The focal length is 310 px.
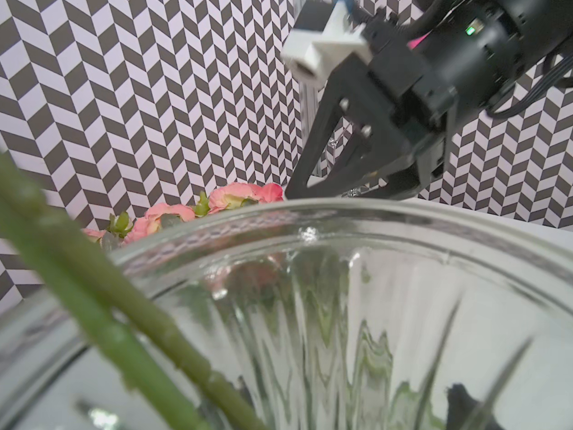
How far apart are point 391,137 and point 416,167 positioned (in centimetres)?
3.1

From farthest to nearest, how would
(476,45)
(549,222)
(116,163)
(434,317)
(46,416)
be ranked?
(549,222), (116,163), (476,45), (434,317), (46,416)

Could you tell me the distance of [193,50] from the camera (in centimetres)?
50.5

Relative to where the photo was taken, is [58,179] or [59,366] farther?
[58,179]

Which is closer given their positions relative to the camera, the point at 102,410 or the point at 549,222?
the point at 102,410

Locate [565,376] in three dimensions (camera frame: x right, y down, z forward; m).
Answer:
(0.074, 0.040, 0.075)

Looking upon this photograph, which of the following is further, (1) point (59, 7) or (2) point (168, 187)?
(2) point (168, 187)

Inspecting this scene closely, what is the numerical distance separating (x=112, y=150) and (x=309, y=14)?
1.199ft

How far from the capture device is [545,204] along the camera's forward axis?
55.5cm

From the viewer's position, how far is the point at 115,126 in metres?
0.448

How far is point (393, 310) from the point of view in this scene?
96mm

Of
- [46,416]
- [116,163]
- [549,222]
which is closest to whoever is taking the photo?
[46,416]

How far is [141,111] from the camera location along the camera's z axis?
468 millimetres

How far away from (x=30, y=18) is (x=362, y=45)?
387 mm

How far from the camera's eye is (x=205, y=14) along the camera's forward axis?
504 millimetres

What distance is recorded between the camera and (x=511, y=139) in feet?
1.774

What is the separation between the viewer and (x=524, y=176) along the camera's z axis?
0.555 m

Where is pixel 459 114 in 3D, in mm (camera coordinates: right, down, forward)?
(96, -52, 159)

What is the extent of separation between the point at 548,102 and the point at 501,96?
18.99 inches

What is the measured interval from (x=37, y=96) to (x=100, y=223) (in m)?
0.168

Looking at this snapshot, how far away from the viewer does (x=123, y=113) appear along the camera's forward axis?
45.1 centimetres

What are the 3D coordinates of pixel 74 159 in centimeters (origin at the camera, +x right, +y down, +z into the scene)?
(-27.0, -6.7, 42.3)

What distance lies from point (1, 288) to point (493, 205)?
0.803 metres
